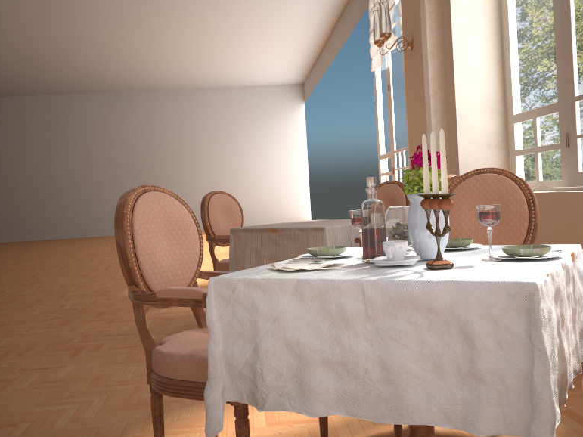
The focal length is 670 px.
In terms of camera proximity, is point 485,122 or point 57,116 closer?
point 485,122

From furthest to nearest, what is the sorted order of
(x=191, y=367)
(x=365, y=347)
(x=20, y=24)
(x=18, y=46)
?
(x=18, y=46), (x=20, y=24), (x=191, y=367), (x=365, y=347)

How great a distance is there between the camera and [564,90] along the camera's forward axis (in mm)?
3743

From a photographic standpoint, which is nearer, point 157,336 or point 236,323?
point 236,323

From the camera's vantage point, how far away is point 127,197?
7.05 feet

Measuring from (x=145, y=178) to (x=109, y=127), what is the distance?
172cm

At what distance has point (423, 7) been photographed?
472cm

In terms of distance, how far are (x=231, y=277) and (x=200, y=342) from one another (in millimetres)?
530

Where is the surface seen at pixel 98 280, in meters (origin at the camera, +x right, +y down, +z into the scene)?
(-2.25, 0.72, 7.88)

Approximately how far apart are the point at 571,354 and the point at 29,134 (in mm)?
18843

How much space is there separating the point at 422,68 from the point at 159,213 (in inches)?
121

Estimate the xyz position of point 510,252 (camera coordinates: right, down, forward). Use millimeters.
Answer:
(535, 84, 1637)

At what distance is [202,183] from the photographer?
62.1 feet

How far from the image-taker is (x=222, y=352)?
1642 mm

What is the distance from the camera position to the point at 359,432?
2431 millimetres

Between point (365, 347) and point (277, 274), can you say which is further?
point (277, 274)

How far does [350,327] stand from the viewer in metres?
1.47

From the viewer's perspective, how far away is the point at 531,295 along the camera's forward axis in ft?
4.19

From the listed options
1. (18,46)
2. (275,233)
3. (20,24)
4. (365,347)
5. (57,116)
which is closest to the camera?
(365,347)

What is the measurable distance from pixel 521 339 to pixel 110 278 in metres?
7.16

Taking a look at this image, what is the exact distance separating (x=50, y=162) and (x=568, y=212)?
56.5 ft

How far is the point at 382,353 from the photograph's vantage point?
1433 mm

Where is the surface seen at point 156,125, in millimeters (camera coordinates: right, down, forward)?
(-3789, -2594, 18775)
